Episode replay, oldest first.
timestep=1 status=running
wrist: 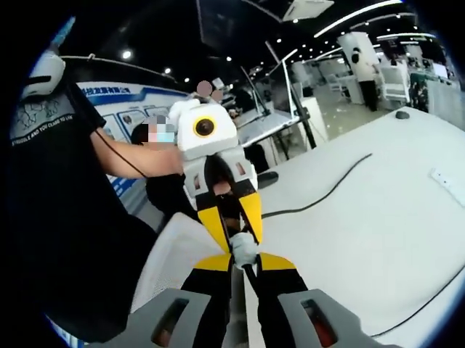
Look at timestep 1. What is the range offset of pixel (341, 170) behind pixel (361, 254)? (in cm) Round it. 21 centimetres more distance.
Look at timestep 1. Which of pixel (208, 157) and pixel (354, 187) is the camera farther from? The farther one is pixel (354, 187).
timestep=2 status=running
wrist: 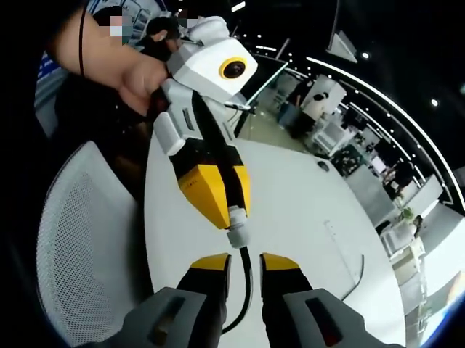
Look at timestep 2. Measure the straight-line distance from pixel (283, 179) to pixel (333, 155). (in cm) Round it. Around 254 centimetres, point to point.
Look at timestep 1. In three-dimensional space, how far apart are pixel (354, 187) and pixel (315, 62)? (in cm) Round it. Approximately 534 centimetres.
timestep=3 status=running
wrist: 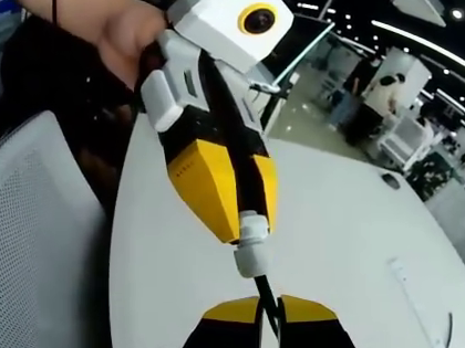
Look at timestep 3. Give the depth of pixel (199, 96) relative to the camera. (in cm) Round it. 13 centimetres from the camera.
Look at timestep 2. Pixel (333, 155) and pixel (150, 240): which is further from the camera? Probably pixel (333, 155).
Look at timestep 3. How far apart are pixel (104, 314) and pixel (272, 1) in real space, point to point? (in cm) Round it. Best guess: 36 centimetres.
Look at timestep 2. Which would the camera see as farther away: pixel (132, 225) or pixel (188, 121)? Looks like pixel (132, 225).
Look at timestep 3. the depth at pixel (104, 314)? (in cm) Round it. Depth: 23 centimetres.
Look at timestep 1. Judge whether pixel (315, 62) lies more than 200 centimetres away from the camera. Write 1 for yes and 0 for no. 1
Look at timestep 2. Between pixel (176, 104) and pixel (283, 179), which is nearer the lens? Pretty sure it's pixel (176, 104).
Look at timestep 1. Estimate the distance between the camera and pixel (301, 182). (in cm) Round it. About 46 centimetres from the camera.
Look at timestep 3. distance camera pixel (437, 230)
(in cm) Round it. It's about 69 centimetres away.
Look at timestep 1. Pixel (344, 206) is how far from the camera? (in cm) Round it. It's about 30 centimetres away.
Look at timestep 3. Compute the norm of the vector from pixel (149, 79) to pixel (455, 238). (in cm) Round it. Just about 122 centimetres.
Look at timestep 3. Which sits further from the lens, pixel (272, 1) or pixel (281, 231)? Pixel (281, 231) is the more distant one.
